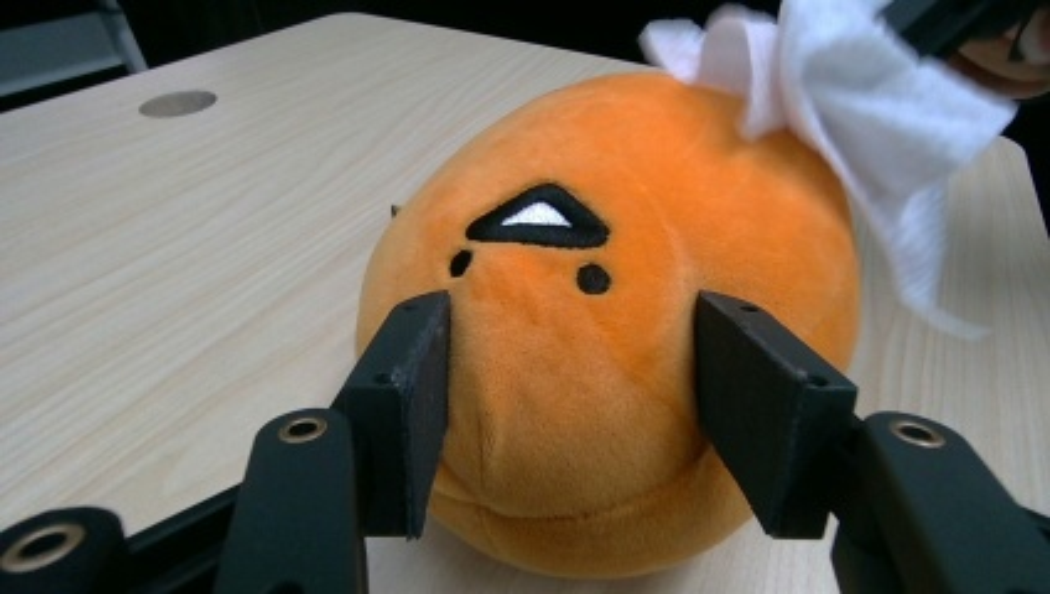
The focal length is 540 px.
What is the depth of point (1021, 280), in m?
0.240
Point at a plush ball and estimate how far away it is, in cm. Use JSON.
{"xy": [607, 206], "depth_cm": 9.6}
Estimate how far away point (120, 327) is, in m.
0.210
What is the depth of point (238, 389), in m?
0.188
